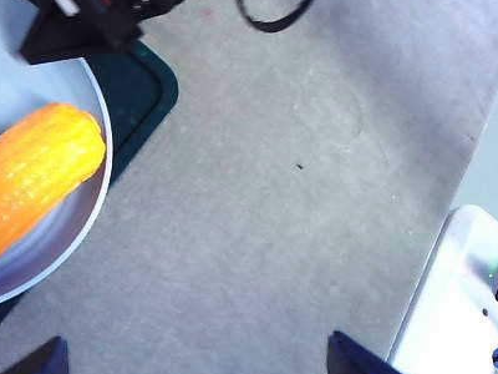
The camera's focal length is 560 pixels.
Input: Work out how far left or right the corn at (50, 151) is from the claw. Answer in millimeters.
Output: left: 82 millimetres
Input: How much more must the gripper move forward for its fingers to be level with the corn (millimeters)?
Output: 194 millimetres
